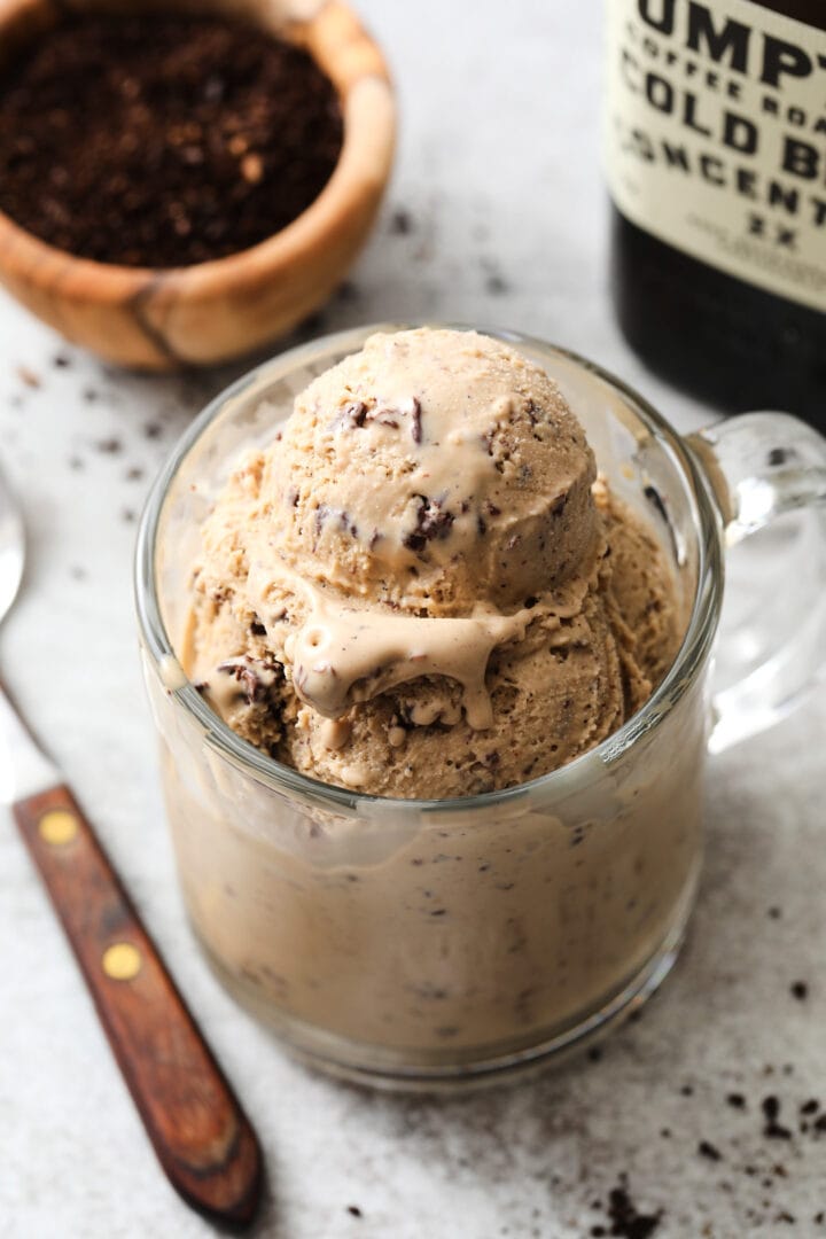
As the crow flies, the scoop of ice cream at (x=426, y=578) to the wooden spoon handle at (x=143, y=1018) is 10.6 centimeters.
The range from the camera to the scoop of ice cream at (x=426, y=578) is 36.9 centimeters.
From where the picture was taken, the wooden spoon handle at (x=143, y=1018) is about 43.0 centimeters away.
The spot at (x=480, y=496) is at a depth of 36.5 centimeters.
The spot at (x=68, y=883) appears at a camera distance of 44.7 centimeters.
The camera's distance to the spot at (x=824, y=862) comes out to 45.5 centimeters.
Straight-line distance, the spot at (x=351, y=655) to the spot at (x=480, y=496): 2.9 centimeters.
